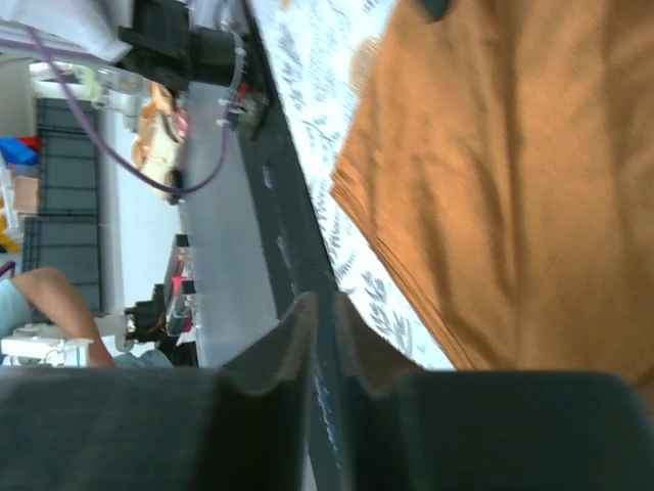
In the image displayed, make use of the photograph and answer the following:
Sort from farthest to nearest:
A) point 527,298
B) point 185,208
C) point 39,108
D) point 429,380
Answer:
point 39,108, point 185,208, point 527,298, point 429,380

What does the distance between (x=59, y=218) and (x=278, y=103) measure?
2272mm

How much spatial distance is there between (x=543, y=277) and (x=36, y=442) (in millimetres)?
178

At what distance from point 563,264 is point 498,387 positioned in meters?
0.150

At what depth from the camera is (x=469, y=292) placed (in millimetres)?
203

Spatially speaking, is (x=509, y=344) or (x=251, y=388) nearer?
(x=251, y=388)

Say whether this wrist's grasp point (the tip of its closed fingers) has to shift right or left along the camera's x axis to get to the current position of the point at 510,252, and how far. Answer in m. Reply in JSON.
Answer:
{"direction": "right", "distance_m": 0.085}

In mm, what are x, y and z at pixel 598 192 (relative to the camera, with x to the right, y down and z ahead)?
(102, -21, 149)

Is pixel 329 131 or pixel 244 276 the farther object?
pixel 244 276

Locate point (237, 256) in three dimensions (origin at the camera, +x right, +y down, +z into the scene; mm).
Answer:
(-122, 9, 548)

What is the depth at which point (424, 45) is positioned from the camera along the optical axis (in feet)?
0.742

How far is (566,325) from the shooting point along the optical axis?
0.519 ft

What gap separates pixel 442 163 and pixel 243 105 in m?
0.347

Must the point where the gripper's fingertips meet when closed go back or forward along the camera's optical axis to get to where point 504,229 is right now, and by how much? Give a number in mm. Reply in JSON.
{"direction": "forward", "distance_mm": 36}

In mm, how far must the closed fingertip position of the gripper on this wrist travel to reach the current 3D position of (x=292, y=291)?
249

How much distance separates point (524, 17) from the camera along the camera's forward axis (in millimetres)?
172

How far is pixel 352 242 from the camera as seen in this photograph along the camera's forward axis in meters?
0.302

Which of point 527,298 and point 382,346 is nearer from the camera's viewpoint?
point 382,346

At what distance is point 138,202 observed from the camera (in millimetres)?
2410

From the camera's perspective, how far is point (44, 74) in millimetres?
1151

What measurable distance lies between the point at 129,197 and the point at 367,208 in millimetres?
2469

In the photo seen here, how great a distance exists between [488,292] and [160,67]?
1.332 ft

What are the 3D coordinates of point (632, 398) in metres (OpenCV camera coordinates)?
(0.026, 0.012, 0.033)

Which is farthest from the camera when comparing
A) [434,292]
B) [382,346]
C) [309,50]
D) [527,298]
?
[309,50]

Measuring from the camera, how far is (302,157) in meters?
0.368

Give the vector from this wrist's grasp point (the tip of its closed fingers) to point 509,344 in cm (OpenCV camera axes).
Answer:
(8.5, 2.4, 3.4)

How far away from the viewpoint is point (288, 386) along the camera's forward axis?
6.9 centimetres
